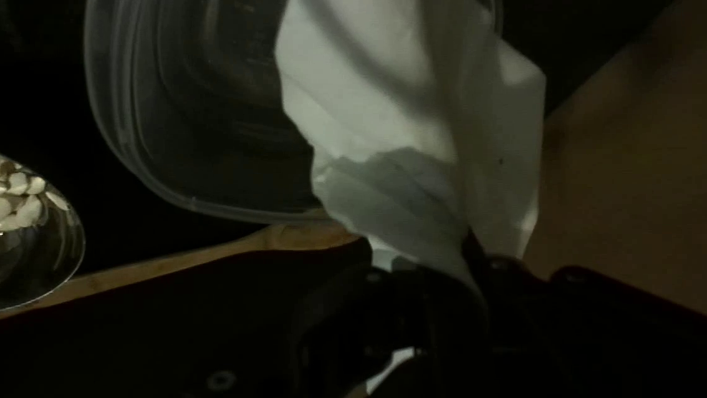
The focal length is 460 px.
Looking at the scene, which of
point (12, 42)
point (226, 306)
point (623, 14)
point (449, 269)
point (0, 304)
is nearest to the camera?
point (449, 269)

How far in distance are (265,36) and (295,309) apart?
19.4cm

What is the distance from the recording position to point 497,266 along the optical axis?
12.7cm

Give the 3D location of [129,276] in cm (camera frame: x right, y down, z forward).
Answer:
(-16.6, 5.8, 33.9)

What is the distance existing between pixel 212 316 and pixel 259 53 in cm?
24.4

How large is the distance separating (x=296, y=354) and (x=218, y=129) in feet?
0.722

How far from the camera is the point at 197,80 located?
0.263 meters

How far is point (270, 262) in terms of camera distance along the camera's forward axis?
0.379 m

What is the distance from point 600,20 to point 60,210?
371mm

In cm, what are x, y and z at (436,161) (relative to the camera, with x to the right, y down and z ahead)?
(2.6, -1.2, 14.4)

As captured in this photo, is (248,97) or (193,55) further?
(248,97)

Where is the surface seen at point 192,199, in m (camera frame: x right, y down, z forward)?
(-0.074, 0.000, 0.212)

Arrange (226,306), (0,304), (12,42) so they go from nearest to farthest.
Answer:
(12,42) < (0,304) < (226,306)

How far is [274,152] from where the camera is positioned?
1.012 feet

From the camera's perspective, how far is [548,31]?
317 mm

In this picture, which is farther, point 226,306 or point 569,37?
point 226,306

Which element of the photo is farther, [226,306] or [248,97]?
[226,306]

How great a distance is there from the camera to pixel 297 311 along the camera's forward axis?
106mm

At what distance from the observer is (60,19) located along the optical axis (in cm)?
22.5

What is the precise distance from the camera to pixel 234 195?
0.247 m

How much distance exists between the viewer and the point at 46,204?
0.882ft

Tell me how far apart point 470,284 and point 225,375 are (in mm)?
64

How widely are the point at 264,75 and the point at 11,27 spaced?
0.404 feet
